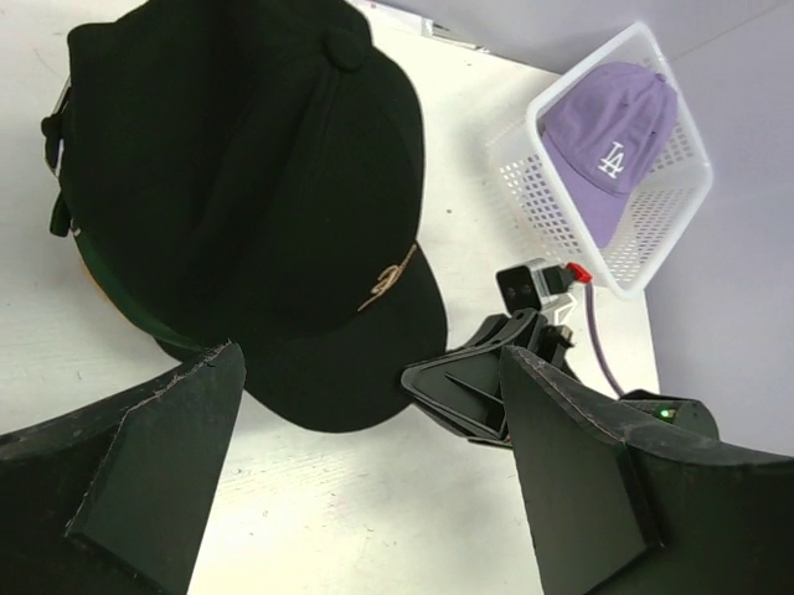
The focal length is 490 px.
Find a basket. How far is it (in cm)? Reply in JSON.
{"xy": [671, 192], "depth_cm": 73.3}
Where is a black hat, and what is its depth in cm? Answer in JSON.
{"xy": [241, 164], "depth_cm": 20.5}
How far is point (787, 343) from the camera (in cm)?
67.7
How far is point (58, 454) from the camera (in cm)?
6.7
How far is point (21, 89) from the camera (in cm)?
36.7
